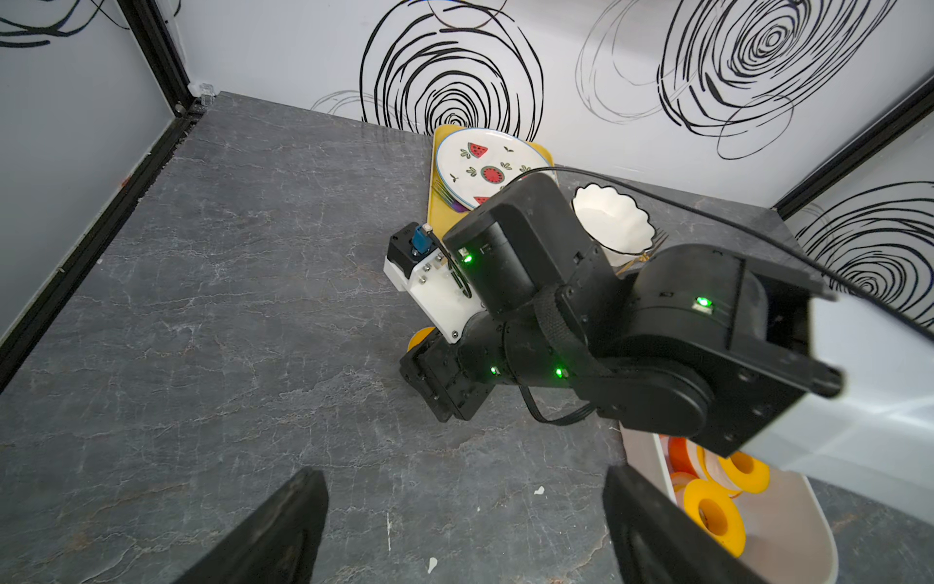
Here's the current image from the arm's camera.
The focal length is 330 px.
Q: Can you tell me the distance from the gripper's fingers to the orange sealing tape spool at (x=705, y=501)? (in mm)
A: 338
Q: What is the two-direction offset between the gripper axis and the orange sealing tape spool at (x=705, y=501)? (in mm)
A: right: 228, down: 213
